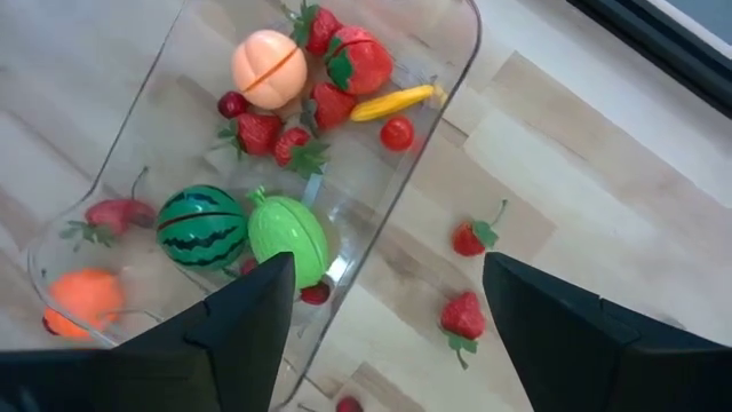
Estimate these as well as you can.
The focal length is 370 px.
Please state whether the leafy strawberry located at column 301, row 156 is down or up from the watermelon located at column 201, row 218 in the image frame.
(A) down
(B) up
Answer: B
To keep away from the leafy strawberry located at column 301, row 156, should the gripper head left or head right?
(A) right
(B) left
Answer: A
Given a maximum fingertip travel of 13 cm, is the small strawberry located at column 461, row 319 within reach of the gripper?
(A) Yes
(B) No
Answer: B
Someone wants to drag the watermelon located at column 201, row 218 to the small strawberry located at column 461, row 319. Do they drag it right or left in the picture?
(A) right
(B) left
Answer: A
